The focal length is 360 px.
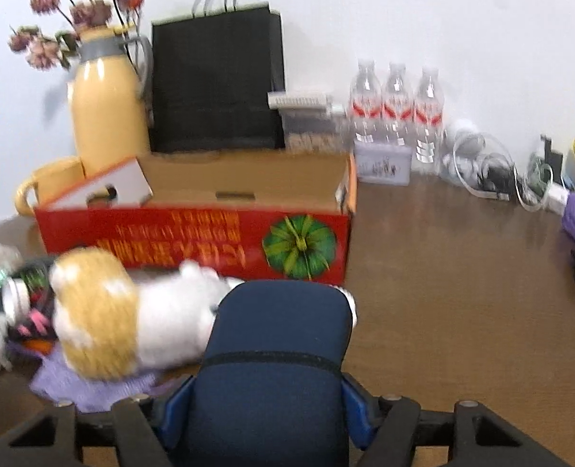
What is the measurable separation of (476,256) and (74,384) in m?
0.403

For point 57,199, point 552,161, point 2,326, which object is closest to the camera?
point 2,326

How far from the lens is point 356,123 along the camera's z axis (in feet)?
2.193

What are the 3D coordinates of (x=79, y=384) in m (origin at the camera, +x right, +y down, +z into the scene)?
(-0.131, 0.090, 0.181)

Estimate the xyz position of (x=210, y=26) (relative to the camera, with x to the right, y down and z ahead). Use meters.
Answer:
(-0.136, -0.404, 0.587)

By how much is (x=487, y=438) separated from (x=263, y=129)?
62.9cm

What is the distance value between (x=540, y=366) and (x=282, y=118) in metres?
0.548

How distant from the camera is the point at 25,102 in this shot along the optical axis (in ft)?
2.667

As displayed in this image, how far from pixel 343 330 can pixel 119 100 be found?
0.580 metres

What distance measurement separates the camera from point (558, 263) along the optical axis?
0.363 m

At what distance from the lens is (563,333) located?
0.239m

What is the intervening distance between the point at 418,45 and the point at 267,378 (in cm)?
73.3

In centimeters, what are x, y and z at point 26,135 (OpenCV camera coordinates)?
(-79.1, -34.9, 85.7)

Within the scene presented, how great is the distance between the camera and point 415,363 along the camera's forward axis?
0.217 metres

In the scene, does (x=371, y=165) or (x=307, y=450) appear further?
(x=371, y=165)

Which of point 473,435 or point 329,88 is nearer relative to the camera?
point 473,435

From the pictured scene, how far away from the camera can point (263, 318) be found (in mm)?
128

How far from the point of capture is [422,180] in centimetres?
65.2

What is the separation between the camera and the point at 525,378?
0.645 ft

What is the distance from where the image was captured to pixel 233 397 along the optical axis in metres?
0.103

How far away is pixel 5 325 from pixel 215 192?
0.356 metres

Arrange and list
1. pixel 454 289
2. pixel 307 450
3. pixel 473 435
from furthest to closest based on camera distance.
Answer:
pixel 454 289 → pixel 307 450 → pixel 473 435

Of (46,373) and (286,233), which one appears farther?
(286,233)
